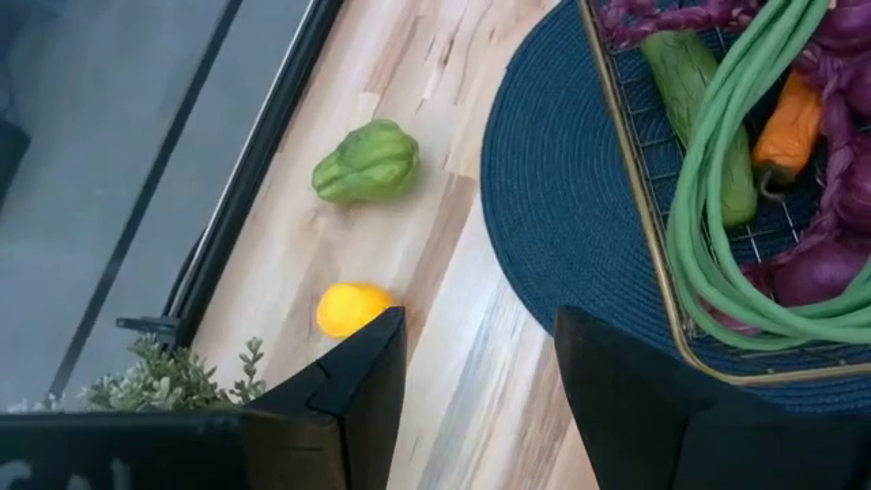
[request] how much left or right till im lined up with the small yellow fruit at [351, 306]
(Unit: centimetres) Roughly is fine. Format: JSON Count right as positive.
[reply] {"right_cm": -8}
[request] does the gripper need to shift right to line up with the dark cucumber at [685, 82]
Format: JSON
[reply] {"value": true}
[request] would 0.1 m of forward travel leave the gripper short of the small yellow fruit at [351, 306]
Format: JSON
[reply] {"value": true}
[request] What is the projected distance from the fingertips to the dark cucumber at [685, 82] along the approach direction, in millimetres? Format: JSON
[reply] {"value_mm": 233}
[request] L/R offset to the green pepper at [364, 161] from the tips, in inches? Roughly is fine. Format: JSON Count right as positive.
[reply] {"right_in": -3}
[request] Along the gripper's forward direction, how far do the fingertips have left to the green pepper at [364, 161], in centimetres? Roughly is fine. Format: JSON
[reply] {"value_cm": 27}
